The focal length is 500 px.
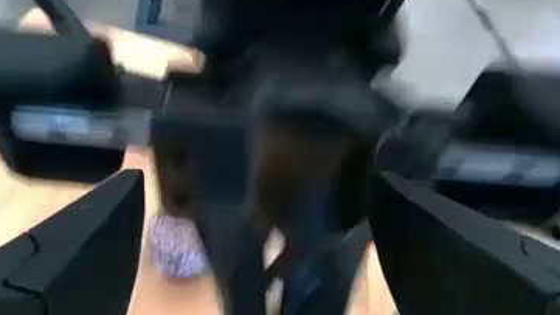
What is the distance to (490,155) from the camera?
15.7cm

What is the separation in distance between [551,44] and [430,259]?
12.602ft

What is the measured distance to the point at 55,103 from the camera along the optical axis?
0.15 meters

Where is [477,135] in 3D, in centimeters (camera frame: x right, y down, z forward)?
(5.7, -0.7, 15.6)

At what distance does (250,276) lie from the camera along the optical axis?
12.7cm

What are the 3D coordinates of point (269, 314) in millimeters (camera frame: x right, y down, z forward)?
(-3, 39, 130)

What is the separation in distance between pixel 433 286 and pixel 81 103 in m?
0.11

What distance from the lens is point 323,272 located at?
0.12 meters

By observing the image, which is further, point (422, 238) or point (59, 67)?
point (59, 67)

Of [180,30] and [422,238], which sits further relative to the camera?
[180,30]

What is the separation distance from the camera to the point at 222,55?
143mm

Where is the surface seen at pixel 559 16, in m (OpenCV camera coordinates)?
(2.031, -1.046, 3.869)

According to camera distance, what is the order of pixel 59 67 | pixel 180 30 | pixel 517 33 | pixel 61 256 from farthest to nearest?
pixel 517 33, pixel 180 30, pixel 59 67, pixel 61 256

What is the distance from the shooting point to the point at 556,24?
3.74 metres

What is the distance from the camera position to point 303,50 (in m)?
0.14

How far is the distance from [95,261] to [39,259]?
0.036 ft

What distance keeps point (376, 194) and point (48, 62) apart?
94mm

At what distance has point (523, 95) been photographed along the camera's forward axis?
0.15 m

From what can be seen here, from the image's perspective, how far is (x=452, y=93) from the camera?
2.59 metres

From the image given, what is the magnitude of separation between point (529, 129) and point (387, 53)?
4.6cm

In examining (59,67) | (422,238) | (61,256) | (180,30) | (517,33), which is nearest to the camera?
(61,256)

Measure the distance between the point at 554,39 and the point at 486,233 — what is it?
3929mm

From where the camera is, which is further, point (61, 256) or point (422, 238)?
point (422, 238)
